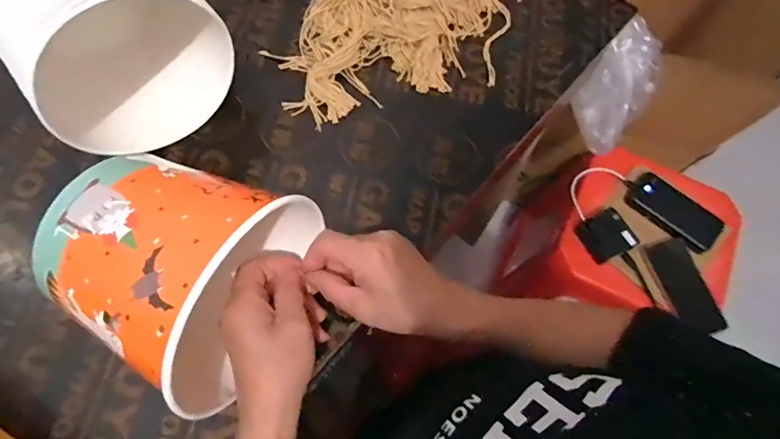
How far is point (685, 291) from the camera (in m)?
0.74
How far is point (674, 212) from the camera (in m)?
0.77
